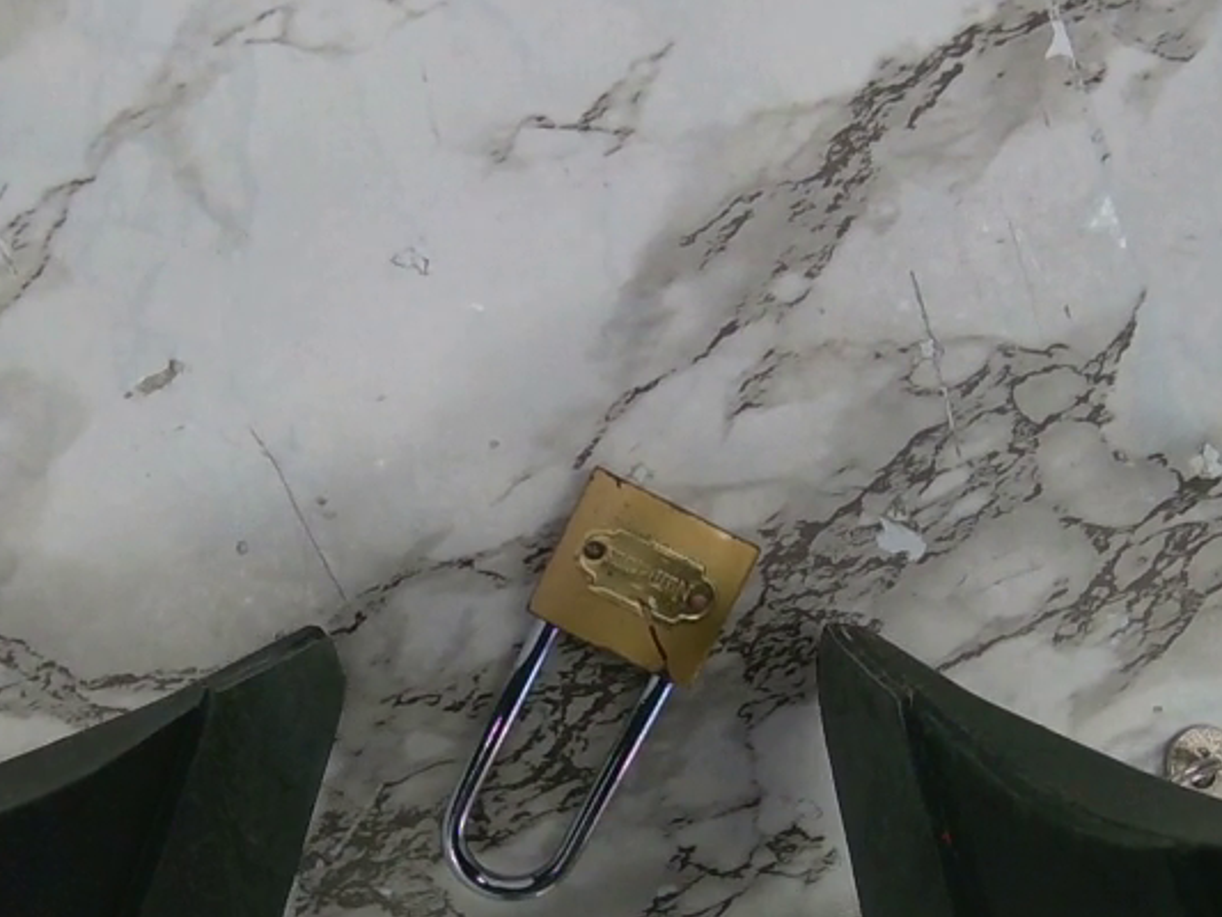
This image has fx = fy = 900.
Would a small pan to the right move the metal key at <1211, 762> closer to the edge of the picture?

No.

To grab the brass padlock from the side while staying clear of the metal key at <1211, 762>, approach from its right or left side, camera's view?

Left.

